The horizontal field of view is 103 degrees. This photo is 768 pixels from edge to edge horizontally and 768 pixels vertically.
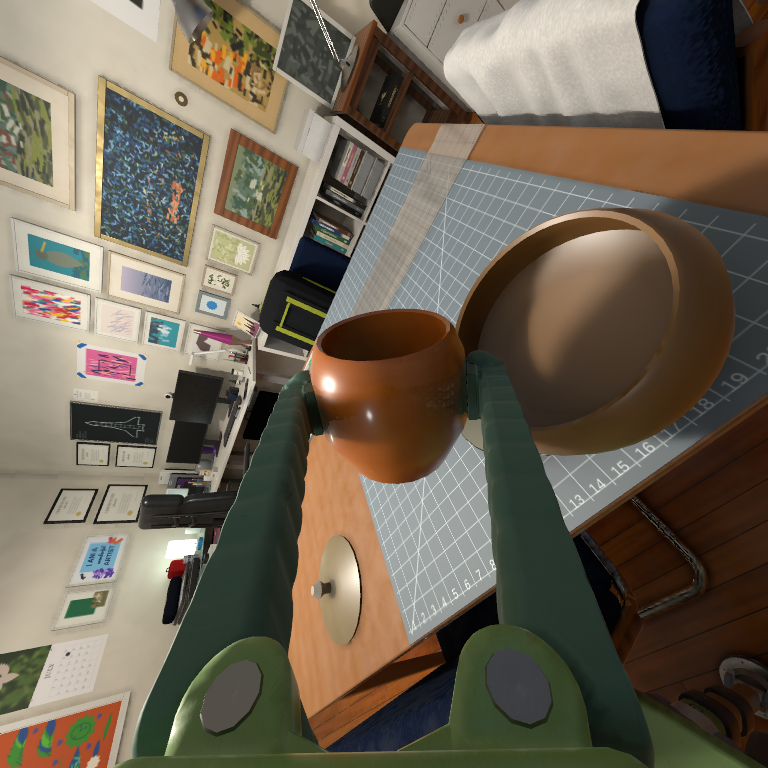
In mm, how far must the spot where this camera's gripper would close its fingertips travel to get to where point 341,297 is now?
751

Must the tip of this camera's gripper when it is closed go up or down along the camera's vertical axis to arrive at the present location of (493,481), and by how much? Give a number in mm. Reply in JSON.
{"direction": "down", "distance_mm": 30}

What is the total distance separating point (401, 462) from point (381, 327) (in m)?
0.112

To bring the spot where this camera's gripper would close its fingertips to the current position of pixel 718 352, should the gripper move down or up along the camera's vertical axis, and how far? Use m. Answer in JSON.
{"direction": "up", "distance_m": 0.020}

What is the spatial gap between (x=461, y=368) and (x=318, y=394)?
0.294 feet

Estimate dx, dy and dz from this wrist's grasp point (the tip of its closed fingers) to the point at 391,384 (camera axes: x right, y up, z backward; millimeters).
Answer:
(-2, 2, 72)

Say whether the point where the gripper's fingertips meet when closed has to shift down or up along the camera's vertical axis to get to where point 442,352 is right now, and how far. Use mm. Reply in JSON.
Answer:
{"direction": "up", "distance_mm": 20}

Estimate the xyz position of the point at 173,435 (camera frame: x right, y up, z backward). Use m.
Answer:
(-1.931, -0.472, -2.773)

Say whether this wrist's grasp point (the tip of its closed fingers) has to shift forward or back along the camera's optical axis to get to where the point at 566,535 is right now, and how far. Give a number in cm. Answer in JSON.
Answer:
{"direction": "back", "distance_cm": 16.0}

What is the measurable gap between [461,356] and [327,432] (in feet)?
0.329

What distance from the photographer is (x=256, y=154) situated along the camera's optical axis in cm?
188.6

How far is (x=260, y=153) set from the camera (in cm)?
188.6

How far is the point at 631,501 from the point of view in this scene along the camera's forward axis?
831 millimetres

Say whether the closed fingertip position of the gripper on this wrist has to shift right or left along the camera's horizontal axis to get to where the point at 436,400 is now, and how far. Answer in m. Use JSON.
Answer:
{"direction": "right", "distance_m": 0.023}

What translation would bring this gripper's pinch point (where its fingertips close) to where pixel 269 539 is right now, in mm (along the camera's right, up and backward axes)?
(-39, -42, 147)

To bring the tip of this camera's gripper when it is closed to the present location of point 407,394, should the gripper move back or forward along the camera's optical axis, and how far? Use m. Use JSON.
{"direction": "back", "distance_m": 0.070}

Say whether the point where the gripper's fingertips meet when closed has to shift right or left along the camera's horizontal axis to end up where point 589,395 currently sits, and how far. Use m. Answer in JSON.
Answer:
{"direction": "right", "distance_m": 0.163}

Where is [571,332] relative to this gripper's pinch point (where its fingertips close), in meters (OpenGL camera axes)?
(0.162, 0.049, -0.038)

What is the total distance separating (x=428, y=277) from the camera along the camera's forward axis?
22.25 inches

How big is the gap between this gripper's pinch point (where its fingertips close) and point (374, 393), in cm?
7.1
